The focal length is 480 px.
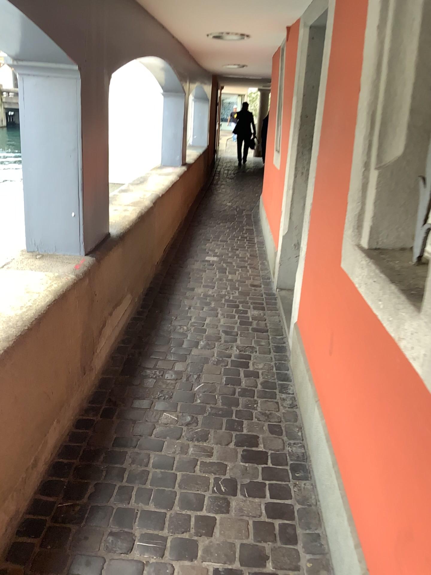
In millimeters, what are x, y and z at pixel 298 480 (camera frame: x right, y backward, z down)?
(333, -1896, 790)

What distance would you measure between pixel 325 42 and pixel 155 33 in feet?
6.09

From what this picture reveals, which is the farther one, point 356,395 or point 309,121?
point 309,121

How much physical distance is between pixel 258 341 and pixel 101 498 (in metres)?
1.48

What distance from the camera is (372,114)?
1.47 m

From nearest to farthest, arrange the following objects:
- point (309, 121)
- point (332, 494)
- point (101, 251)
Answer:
1. point (332, 494)
2. point (101, 251)
3. point (309, 121)

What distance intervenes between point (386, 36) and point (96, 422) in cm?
189

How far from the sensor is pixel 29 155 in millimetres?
2223

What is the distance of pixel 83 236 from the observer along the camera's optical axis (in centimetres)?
239

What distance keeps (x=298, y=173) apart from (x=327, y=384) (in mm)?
2056

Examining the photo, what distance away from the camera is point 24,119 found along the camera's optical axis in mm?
2160

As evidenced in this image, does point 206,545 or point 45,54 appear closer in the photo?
point 206,545

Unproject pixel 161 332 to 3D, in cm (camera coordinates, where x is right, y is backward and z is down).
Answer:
(-34, -306, 33)

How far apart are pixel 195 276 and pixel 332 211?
7.20 feet

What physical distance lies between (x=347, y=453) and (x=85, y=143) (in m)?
1.74

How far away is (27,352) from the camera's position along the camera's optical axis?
1.64 meters

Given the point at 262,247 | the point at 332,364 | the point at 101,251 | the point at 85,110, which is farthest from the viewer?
the point at 262,247

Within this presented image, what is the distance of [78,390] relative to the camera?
2189 millimetres

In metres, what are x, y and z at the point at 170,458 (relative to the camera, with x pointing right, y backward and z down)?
(-0.18, -1.99, 0.74)

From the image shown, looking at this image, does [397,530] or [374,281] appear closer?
[397,530]

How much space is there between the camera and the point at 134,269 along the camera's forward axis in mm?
3256

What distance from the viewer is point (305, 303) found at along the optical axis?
7.50 ft

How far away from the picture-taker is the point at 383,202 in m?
1.51
